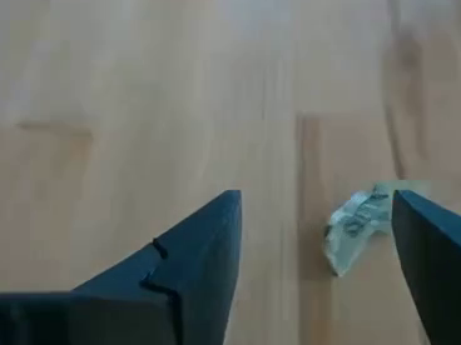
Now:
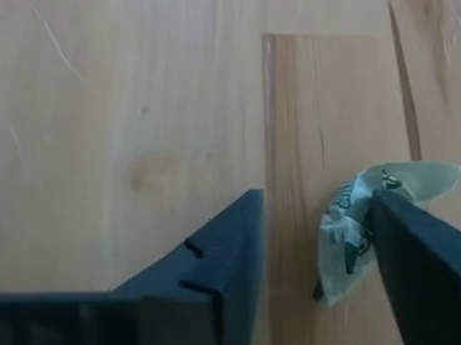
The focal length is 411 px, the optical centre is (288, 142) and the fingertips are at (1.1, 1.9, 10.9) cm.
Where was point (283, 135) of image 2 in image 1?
[310, 183]
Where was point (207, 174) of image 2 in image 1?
[257, 208]
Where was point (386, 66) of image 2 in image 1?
[381, 138]
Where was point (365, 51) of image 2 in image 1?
[366, 126]
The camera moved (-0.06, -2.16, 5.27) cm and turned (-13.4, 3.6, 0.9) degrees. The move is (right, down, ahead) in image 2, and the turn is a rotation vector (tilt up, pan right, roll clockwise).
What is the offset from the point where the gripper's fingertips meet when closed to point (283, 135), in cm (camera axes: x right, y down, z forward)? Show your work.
Same point in image 1: (310, 183)
Lens distortion: small
Without the rotation = (310, 183) rotated by (13.4, -3.6, -0.9) degrees = (284, 86)
Parallax in y = 86 - 135 = -49 px
Pixels from centre = 86 - 142 = -56 px
Depth = (focal length * move down - pixels from centre * move ahead) / parallax = (411 * (-2.16) - (-56) * 5.27) / (-49) = (-887.76 - (-295.12)) / (-49) = -592.64 / (-49) = 12.1 cm
Right of the camera = (x - centre x) * depth / focal length = (283 - 288) * 12.1 / 411 = -0.1 cm
Down from the camera = (y - centre y) * depth / focal length = (135 - 142) * 12.1 / 411 = -0.2 cm
From the fingertips = (right, down, depth) - fingertips = (-0.1, -0.2, 12.1) - (1.1, 1.9, 10.9) = (-1.2, -2.1, 1.2) cm
Would closing now pinch that exact spot? no
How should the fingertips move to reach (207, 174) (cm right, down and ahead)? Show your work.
Same point in image 1: (257, 208)
Lens distortion: small
Without the rotation = (257, 208) rotated by (13.4, -3.6, -0.9) degrees = (231, 112)
Parallax in y = 112 - 174 = -62 px
Pixels from centre = 112 - 142 = -30 px
Depth = (focal length * move down - pixels from centre * move ahead) / parallax = (411 * (-2.16) - (-30) * 5.27) / (-62) = (-887.76 - (-158.1)) / (-62) = -729.66 / (-62) = 11.8 cm
Right of the camera = (x - centre x) * depth / focal length = (207 - 288) * 11.8 / 411 = -2.3 cm
Down from the camera = (y - centre y) * depth / focal length = (174 - 142) * 11.8 / 411 = 0.9 cm
From the fingertips = (right, down, depth) - fingertips = (-2.3, 0.9, 11.8) - (1.1, 1.9, 10.9) = (-3.4, -1.0, 0.9) cm
Would closing now pinch that exact spot? maybe
